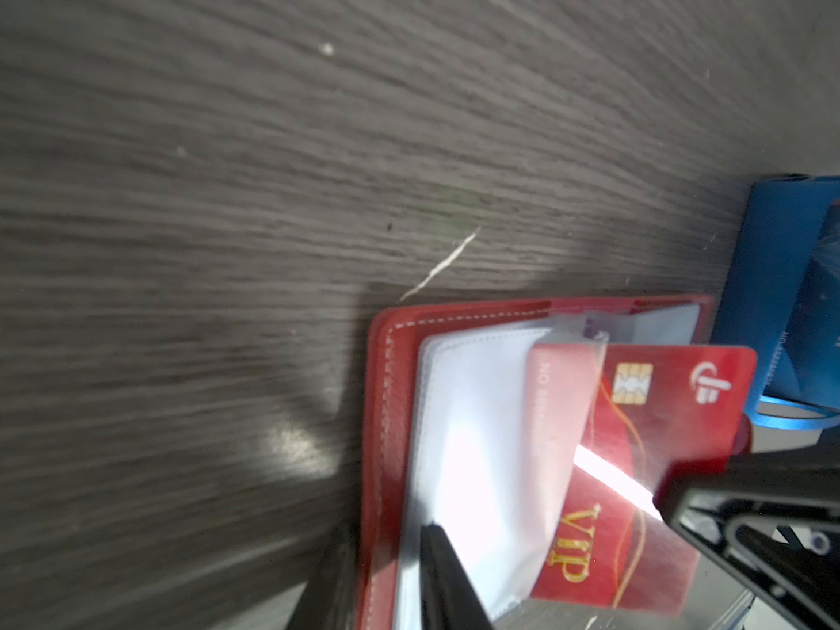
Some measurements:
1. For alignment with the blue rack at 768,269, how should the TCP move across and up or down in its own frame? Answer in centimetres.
Right by 17.2 centimetres, then up by 3.6 centimetres.
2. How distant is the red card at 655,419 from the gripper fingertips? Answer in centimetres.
7.7 centimetres.
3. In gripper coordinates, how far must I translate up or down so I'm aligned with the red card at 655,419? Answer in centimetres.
Up by 2.6 centimetres.
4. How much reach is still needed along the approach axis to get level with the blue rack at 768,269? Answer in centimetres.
9.8 centimetres.
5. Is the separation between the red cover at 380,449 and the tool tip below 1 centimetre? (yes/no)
No.
